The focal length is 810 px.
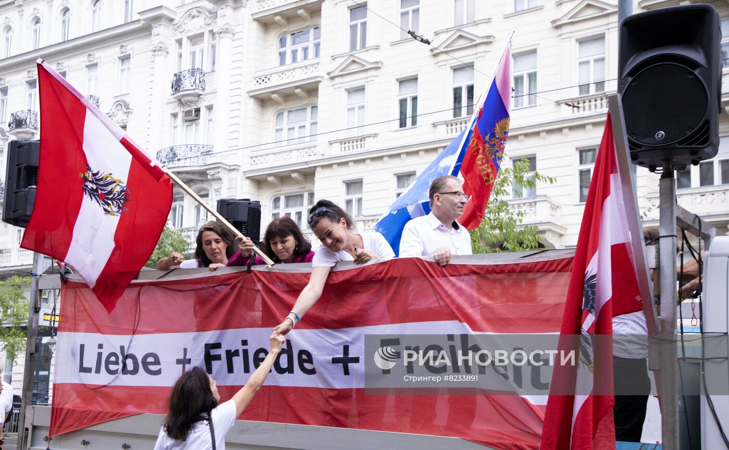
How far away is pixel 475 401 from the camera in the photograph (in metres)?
4.62

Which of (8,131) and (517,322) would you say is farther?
(8,131)

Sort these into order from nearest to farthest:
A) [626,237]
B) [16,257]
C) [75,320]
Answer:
[626,237], [75,320], [16,257]

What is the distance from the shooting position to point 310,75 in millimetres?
29125

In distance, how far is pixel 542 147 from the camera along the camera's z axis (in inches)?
927

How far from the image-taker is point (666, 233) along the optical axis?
12.8 ft

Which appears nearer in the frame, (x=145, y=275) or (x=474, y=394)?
(x=474, y=394)

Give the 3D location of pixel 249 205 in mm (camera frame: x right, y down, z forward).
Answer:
(-1207, -200, 8500)

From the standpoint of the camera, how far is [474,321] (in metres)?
4.74

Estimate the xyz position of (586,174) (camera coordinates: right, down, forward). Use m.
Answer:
(6.26, -1.43, 22.81)

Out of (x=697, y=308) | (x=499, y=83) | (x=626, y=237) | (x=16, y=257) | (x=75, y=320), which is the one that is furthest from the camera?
(x=16, y=257)

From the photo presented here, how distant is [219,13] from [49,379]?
26.9 metres

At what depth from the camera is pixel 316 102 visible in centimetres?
2967

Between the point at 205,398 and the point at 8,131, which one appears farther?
the point at 8,131

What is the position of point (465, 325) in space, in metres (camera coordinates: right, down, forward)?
(0.59, 0.59, 4.75)

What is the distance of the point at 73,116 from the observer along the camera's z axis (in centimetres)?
644

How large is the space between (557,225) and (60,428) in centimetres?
1814

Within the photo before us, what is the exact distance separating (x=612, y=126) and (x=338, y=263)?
7.16 feet

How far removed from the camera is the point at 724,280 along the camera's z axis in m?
3.94

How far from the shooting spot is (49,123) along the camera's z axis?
21.1ft

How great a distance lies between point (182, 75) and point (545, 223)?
16831 millimetres

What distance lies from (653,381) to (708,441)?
0.55m

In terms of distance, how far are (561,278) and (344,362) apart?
1498 millimetres
